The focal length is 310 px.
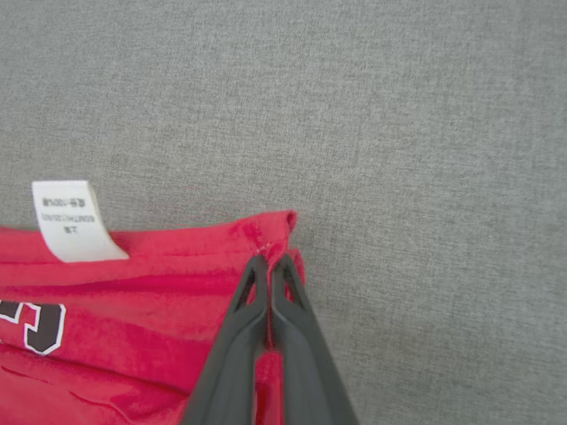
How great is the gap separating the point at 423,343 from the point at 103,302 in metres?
0.148

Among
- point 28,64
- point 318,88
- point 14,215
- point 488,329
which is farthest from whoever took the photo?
point 28,64

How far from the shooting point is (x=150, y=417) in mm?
143

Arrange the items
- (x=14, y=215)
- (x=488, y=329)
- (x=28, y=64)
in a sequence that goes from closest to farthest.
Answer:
(x=488, y=329) < (x=14, y=215) < (x=28, y=64)

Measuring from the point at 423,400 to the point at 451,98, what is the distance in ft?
0.436

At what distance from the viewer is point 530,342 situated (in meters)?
0.126

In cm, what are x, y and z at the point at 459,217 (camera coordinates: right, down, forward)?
(7.5, 0.2, 13.7)

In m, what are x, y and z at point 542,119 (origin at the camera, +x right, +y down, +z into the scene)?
(0.114, -0.041, 0.140)

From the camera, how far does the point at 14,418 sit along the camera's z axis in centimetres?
15.8

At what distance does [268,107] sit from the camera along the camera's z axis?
0.527 feet

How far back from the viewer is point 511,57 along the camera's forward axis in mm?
148

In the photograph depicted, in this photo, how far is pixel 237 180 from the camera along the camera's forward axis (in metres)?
0.155

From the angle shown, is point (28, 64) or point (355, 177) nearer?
point (355, 177)

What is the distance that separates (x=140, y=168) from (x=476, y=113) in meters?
0.168

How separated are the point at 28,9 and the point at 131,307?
0.806 ft

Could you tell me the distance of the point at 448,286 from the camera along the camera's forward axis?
5.28 inches

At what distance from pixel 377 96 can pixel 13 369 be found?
0.243 metres

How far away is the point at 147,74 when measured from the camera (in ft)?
0.588

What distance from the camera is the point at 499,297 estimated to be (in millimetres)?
130

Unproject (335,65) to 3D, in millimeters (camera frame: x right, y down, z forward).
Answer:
(26, -75, 160)

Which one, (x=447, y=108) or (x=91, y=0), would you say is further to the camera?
(x=91, y=0)

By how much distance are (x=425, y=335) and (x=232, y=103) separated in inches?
5.60

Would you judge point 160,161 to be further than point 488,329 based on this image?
Yes
